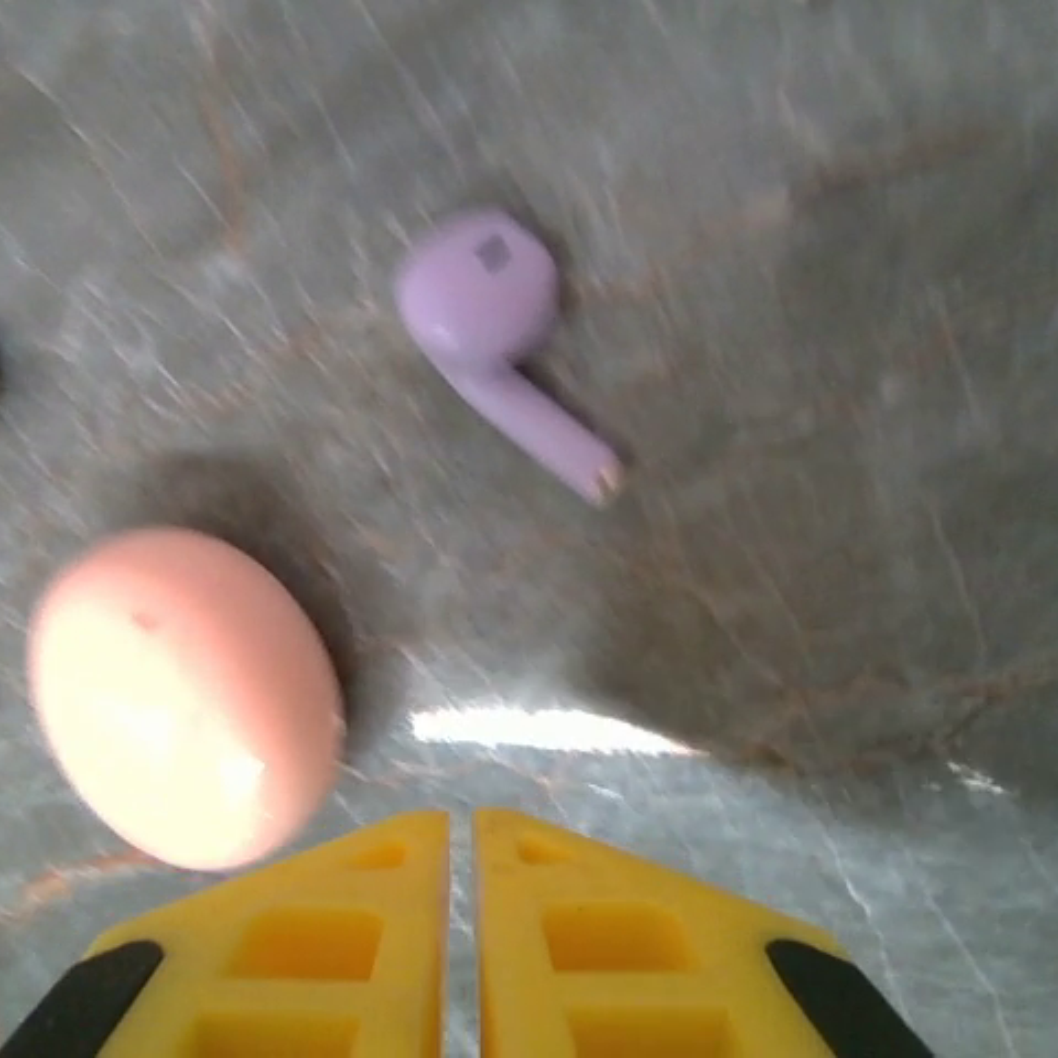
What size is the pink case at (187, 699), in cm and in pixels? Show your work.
Physical span ≈ 4.7 cm
Opposite edges: (82, 558), (291, 837)
Span in the image = √((291 − 82)² + (837 − 558)²) = 349 px
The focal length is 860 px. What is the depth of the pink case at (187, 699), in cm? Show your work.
Distance = focal length × physical span / span in the image = 860 × 4.7 / 349 = 11.6 cm
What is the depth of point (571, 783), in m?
0.111
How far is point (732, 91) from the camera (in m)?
0.081
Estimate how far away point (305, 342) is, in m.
0.110
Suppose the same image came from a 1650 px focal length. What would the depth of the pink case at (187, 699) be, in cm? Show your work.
Distance = focal length × physical span / span in the image = 1650 × 4.7 / 349 = 22.2 cm
